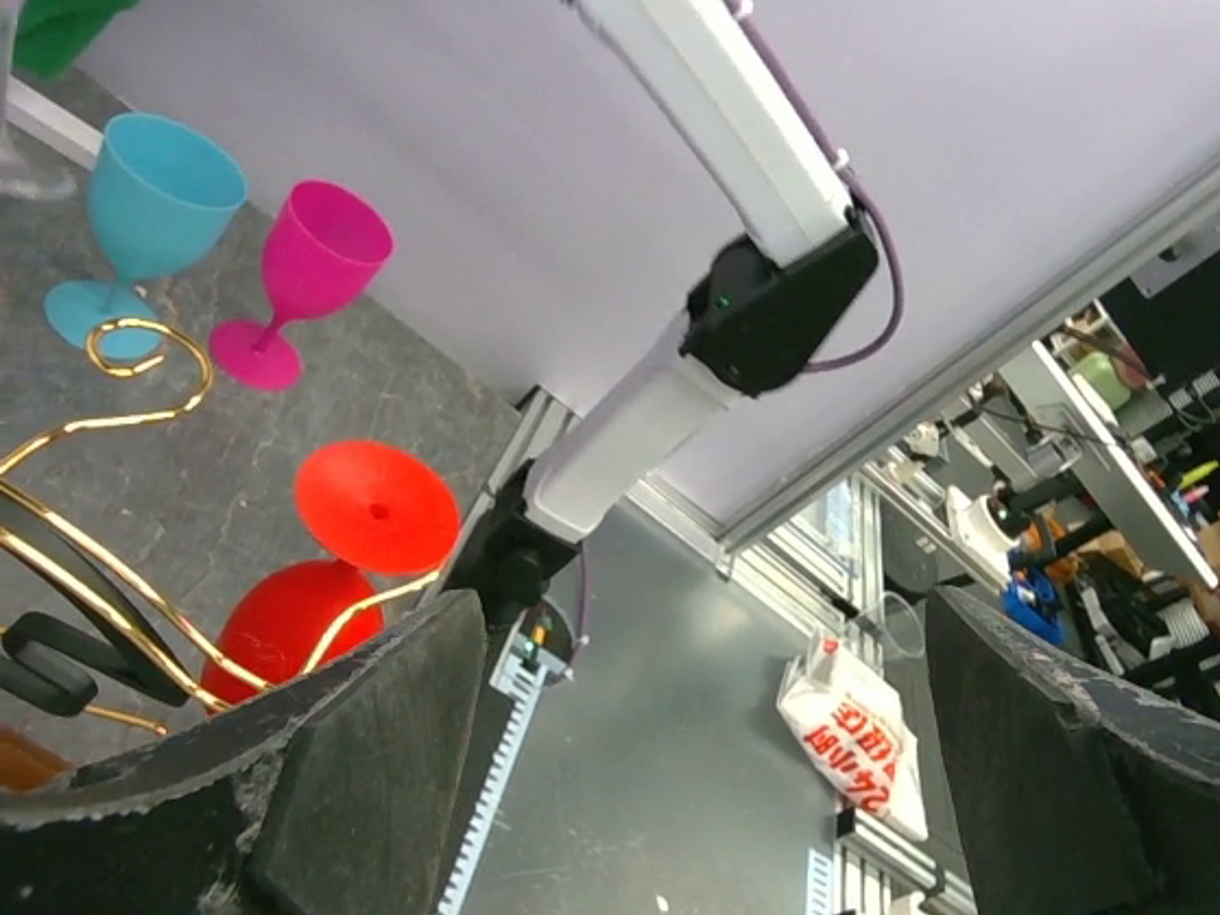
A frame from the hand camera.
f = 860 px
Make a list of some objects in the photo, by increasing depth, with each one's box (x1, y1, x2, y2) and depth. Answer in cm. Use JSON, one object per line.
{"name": "blue plastic goblet", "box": [44, 114, 249, 360], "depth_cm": 53.6}
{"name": "pink plastic goblet", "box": [210, 179, 395, 391], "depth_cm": 61.4}
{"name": "white plastic bag", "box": [777, 638, 928, 841], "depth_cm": 92.4}

